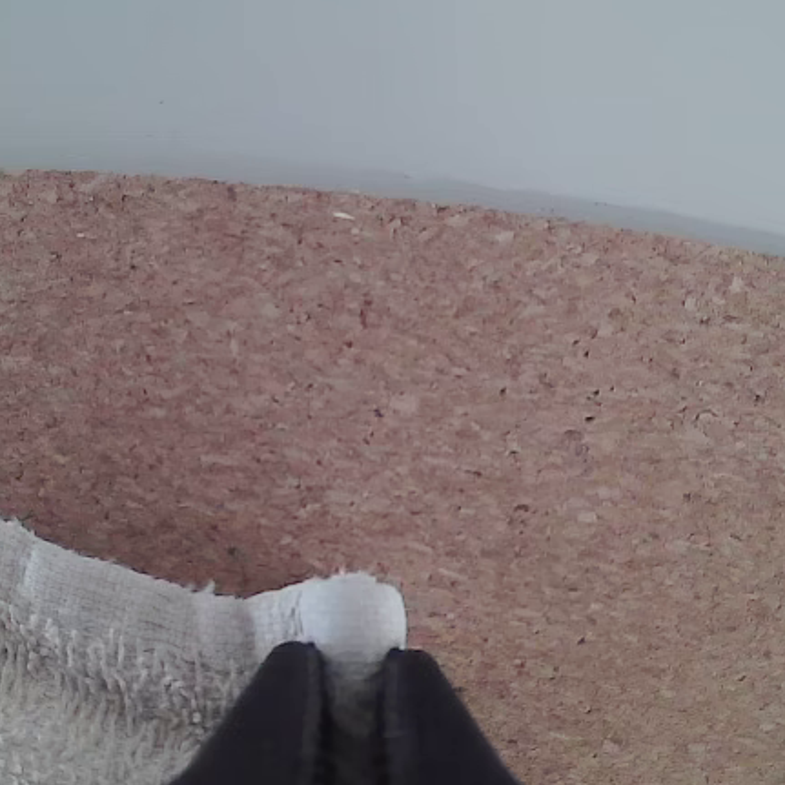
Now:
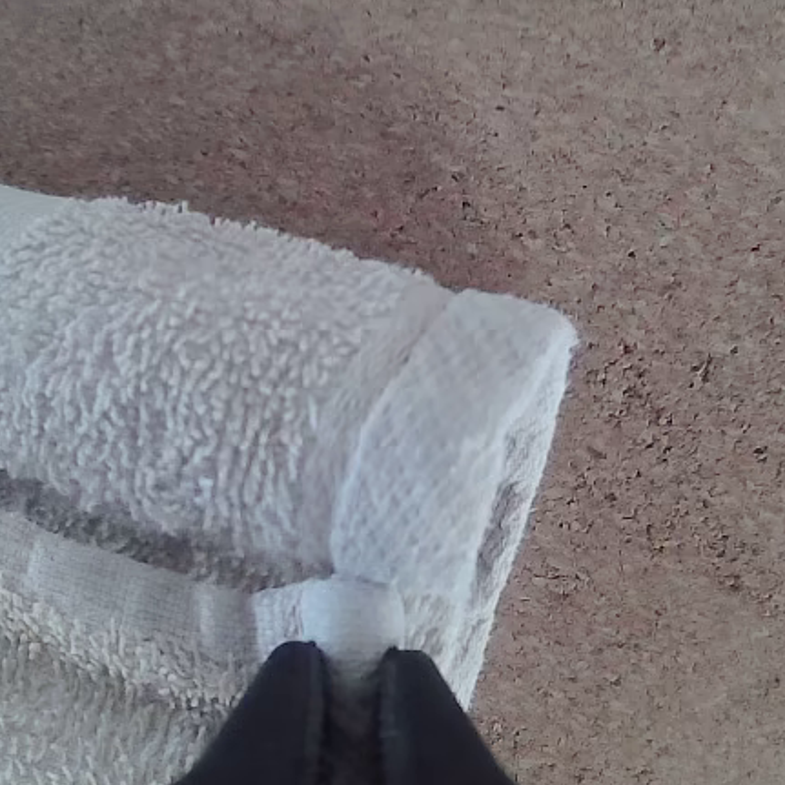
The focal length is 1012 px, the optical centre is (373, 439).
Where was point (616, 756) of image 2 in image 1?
out of view
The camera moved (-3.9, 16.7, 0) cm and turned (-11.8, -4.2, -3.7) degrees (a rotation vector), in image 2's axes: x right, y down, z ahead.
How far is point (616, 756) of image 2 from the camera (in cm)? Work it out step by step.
Match in image 1: out of view, so can't triangulate
Estimated depth ≈ 13.6 cm
